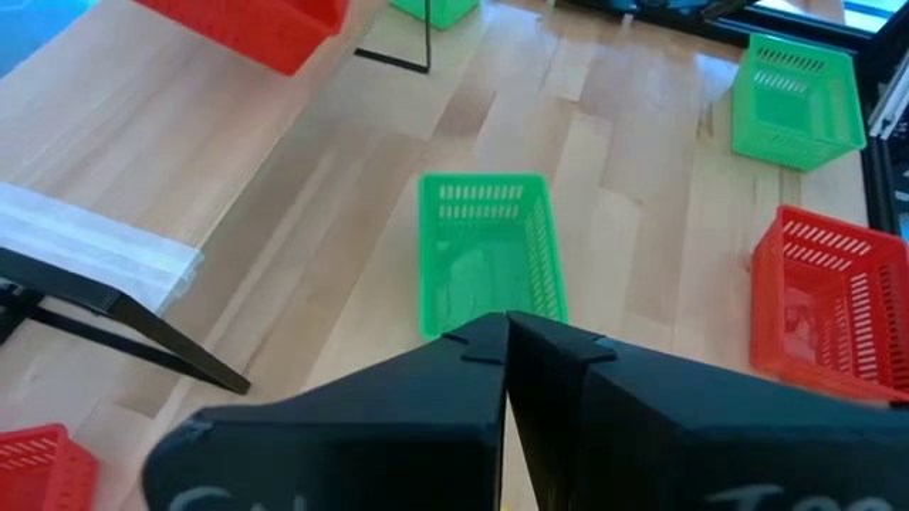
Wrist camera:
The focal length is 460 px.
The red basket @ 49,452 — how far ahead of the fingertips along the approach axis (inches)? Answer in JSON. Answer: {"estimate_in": 5.6}
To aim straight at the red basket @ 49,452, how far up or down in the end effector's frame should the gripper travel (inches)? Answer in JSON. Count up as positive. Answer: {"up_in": -6.6}
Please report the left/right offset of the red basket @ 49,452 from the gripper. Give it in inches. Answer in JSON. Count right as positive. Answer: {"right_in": -11.1}
